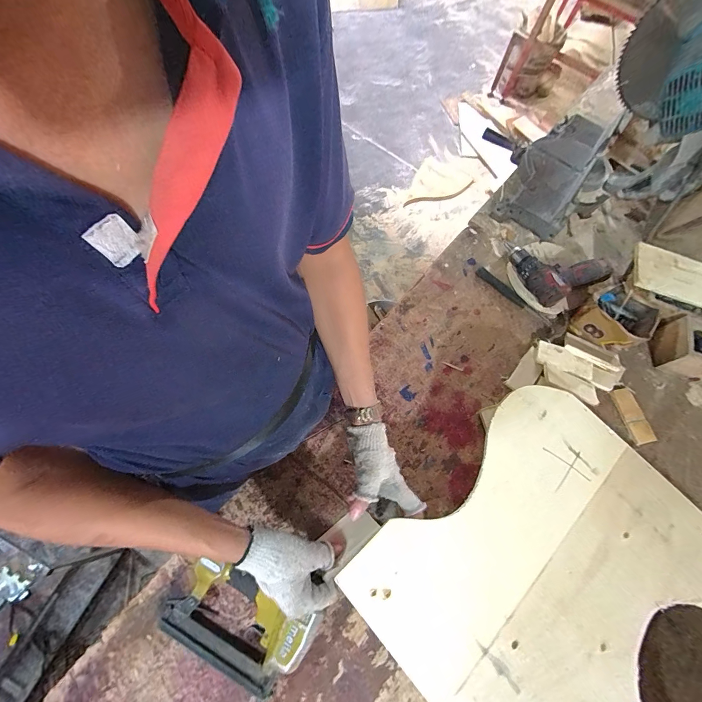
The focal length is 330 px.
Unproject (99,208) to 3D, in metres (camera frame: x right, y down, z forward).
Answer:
(-0.116, -0.065, 0.153)

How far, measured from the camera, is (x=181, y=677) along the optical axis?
1.452 feet

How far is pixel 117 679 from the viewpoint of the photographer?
0.43 meters

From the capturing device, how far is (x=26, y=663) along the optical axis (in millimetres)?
934

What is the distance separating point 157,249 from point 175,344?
0.08 m

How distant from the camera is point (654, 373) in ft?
2.25

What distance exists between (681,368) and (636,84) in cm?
58.8

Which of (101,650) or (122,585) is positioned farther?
(122,585)

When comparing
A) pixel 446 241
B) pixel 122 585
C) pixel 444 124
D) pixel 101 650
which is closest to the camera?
pixel 101 650

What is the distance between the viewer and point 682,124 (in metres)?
0.57

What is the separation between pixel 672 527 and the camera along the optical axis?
0.45 metres

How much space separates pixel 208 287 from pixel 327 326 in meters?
0.23

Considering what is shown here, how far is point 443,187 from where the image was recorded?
1.89 m

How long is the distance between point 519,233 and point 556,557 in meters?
0.71

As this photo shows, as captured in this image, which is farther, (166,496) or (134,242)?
(166,496)

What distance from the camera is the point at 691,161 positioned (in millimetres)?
702

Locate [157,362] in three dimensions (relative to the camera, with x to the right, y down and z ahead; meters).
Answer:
(-0.136, 0.008, 0.229)

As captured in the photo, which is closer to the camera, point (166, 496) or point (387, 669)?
point (166, 496)

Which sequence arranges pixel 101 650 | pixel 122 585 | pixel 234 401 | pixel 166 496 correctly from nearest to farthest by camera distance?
pixel 234 401 < pixel 166 496 < pixel 101 650 < pixel 122 585

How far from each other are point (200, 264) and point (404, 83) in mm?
2645

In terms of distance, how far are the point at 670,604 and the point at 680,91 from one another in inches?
31.20

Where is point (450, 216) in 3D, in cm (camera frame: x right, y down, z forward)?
(53.9, -72.3, 182.2)

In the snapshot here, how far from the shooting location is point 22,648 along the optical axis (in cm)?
94.1
